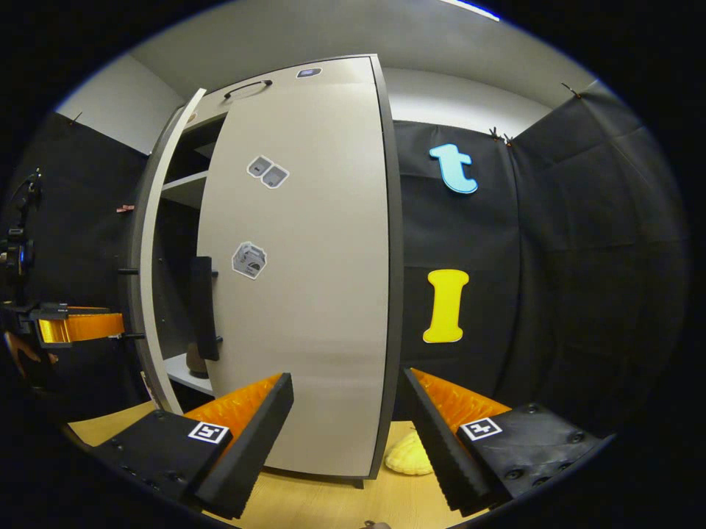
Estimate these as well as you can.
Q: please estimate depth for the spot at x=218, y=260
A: Around 10 inches.
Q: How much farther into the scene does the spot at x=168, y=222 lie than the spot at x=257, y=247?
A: 7 inches behind.
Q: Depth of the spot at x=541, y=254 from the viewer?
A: Its depth is about 29 inches.
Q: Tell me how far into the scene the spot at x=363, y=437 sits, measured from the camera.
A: I'd say 10 inches.
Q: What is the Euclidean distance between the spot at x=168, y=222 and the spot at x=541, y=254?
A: Somewhere around 50 inches.
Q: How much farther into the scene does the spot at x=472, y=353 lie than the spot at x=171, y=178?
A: It's 17 inches farther away.
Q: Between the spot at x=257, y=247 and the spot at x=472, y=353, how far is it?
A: It comes to 38 inches.
